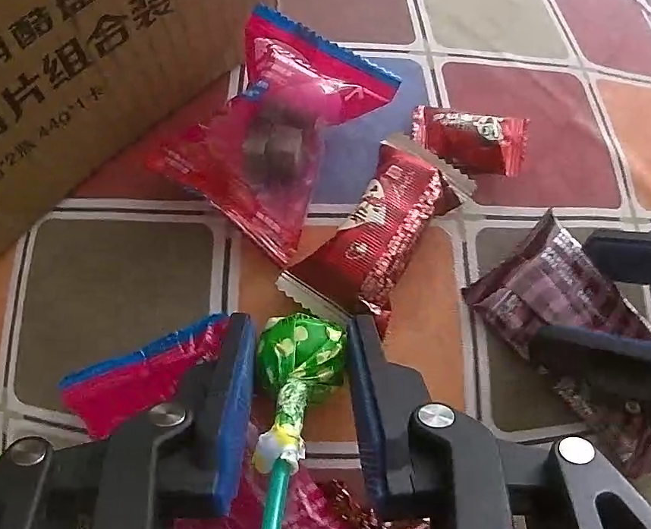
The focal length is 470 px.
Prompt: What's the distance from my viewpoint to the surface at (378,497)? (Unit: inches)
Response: around 2.8in

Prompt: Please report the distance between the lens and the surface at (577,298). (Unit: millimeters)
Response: around 131mm

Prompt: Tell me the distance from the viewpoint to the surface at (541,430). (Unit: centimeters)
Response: around 12.7cm

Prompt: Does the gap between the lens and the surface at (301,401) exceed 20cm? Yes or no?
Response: no

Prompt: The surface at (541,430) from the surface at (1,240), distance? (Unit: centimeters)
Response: around 18.7cm

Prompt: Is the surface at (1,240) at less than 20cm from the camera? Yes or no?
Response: yes

